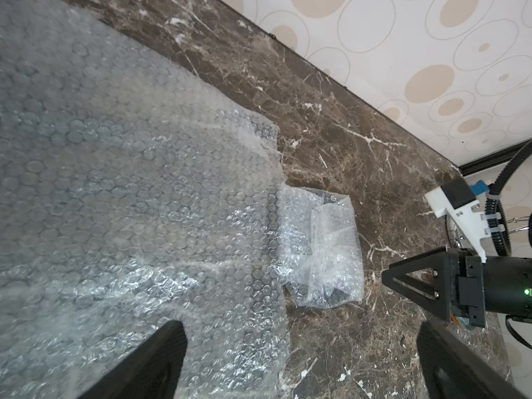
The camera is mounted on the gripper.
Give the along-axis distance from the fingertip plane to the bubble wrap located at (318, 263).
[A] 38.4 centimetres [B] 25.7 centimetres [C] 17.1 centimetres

C

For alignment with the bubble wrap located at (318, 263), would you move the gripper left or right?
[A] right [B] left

A

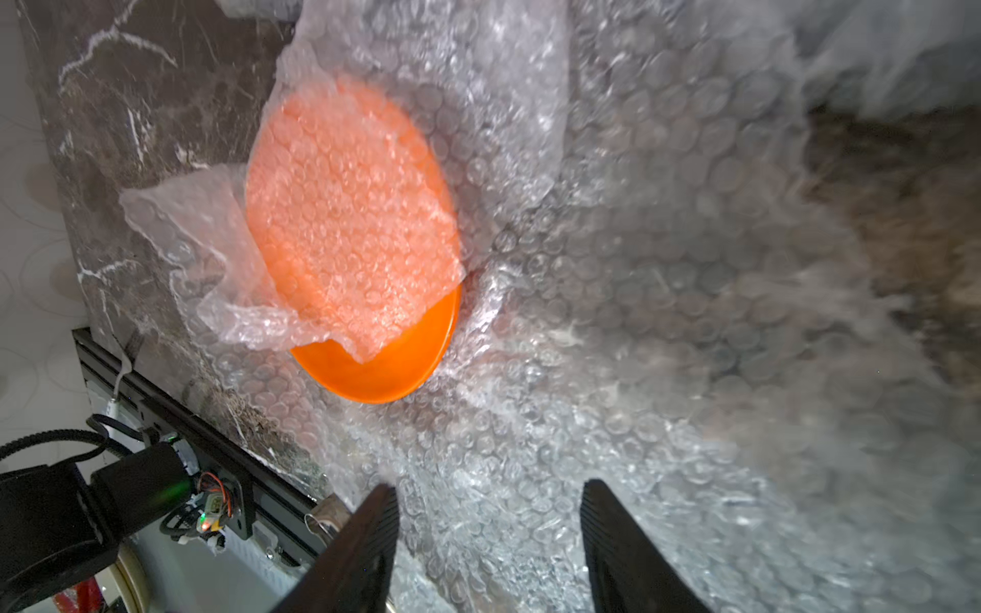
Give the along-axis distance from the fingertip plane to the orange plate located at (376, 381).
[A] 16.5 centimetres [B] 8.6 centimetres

B

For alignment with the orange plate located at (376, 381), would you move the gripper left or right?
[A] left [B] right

A

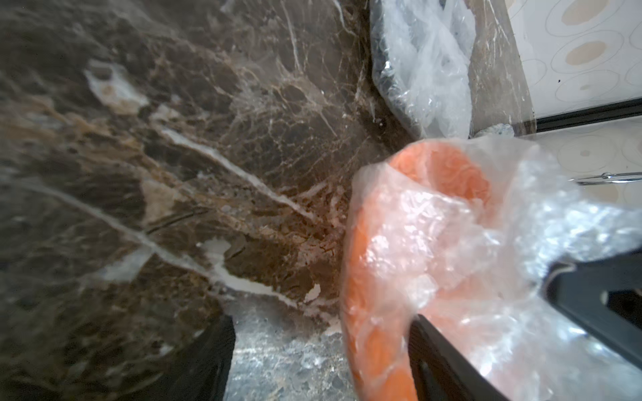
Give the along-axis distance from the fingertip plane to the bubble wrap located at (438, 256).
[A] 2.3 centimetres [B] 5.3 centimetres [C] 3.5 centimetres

A

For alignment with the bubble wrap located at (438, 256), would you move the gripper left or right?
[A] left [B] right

B

